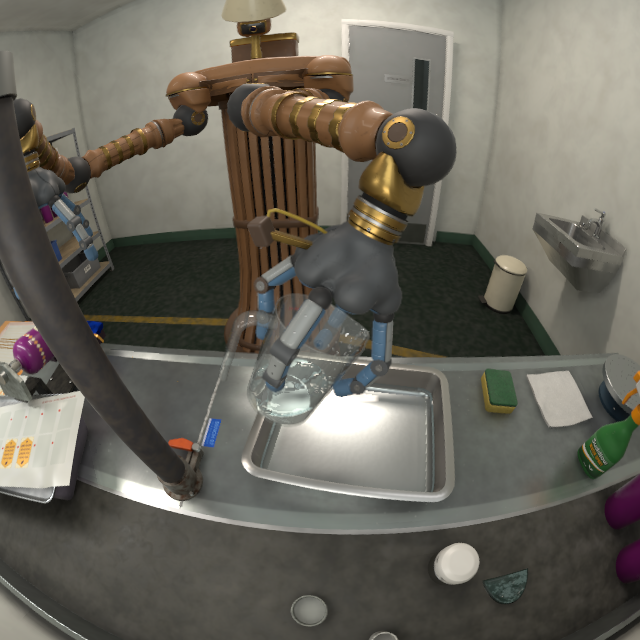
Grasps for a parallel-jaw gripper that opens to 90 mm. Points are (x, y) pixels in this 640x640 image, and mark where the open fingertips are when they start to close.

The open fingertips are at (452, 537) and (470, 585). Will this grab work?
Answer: Yes

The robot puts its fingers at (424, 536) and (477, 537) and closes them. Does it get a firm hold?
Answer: No

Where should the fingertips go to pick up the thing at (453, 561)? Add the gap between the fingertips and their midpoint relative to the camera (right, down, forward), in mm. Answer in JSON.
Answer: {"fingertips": [[446, 540], [458, 590]], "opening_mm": 82, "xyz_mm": [186, 344, 309]}

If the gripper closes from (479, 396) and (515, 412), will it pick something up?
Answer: Yes

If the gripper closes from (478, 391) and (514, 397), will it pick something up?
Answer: Yes

